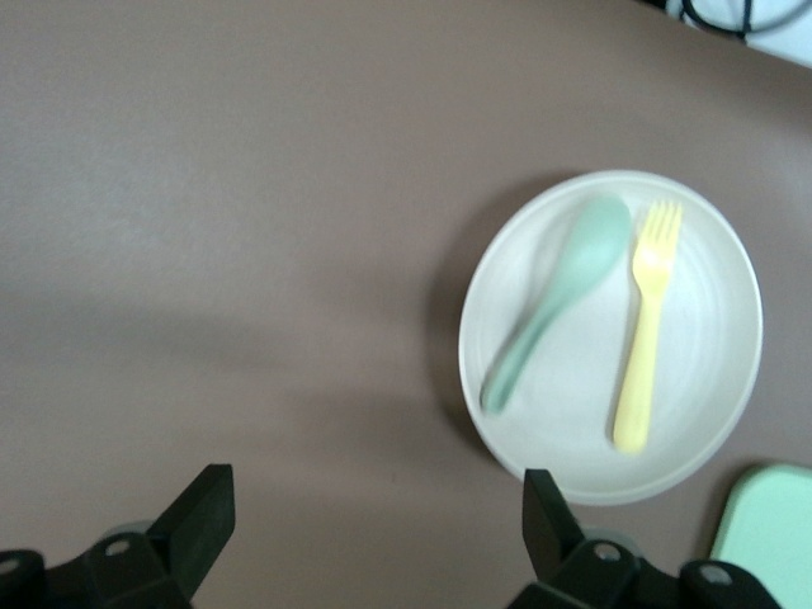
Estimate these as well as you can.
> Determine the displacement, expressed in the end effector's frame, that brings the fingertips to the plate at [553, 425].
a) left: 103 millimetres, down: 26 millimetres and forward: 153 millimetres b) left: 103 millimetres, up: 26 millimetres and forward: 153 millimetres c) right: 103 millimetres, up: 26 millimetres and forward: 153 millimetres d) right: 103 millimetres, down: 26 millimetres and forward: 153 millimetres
d
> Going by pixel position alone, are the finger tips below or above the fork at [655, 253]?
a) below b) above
a
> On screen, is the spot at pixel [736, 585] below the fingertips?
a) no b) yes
b
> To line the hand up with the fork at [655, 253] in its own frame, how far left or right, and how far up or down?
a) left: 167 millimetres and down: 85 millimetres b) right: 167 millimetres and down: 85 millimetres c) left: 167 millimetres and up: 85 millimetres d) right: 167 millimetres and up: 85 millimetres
d
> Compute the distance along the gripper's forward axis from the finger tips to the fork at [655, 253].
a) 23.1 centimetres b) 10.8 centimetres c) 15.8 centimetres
c
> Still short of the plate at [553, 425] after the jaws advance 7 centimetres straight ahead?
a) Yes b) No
a
